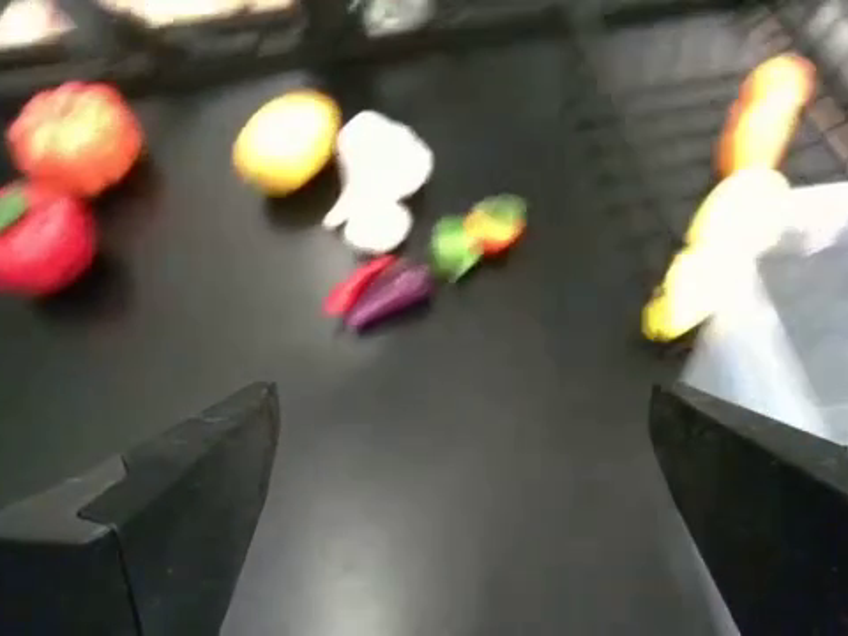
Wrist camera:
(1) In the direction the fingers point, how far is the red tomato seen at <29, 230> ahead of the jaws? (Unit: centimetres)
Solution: The red tomato seen at <29, 230> is 24.7 cm ahead.
